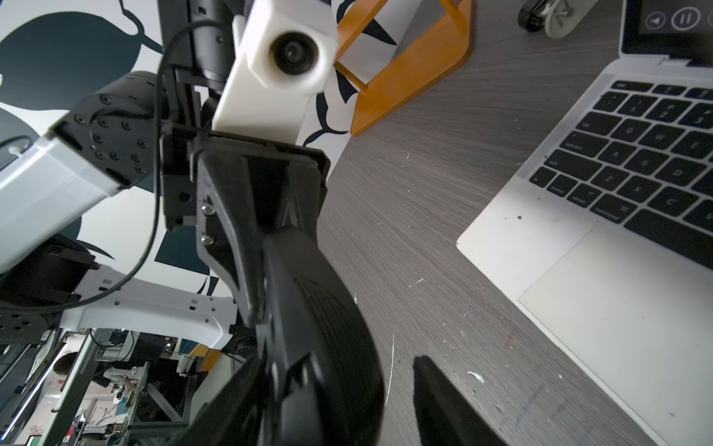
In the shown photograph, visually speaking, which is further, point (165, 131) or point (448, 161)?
point (448, 161)

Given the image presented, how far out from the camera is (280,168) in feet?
0.47

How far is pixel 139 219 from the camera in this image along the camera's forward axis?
0.58 m

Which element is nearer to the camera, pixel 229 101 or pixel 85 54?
pixel 229 101

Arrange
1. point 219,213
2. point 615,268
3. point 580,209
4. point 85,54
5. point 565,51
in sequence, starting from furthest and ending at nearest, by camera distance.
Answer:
1. point 85,54
2. point 565,51
3. point 580,209
4. point 615,268
5. point 219,213

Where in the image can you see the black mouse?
[324, 329]

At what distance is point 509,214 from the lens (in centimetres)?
25.8

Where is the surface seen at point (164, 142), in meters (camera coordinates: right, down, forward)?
(-0.091, -0.039, 0.127)

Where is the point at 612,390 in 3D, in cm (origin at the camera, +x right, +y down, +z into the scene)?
(18.2, 10.3, 16.8)

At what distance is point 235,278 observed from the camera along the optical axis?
0.401ft

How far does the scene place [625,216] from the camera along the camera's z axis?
0.19 meters

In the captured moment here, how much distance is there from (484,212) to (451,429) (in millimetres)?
261

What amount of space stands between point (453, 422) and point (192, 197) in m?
0.16

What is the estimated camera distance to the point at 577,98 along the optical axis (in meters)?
0.25

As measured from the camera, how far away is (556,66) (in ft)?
0.91

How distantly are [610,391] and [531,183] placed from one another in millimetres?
166

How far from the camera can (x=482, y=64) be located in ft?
1.19

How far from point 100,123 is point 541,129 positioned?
395mm
